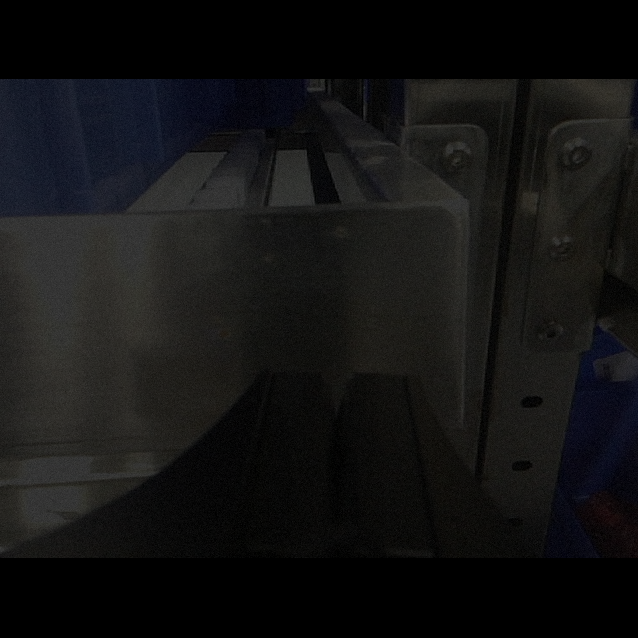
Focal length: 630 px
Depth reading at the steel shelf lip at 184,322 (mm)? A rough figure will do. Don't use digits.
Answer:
One hundred seventy-four millimetres
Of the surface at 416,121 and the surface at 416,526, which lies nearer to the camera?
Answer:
The surface at 416,526
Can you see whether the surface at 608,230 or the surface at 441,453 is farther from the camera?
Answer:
The surface at 608,230
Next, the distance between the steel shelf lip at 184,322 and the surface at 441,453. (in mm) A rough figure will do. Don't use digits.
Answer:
One hundred two millimetres
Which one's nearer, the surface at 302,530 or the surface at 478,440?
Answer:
The surface at 302,530
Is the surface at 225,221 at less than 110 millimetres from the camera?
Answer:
No
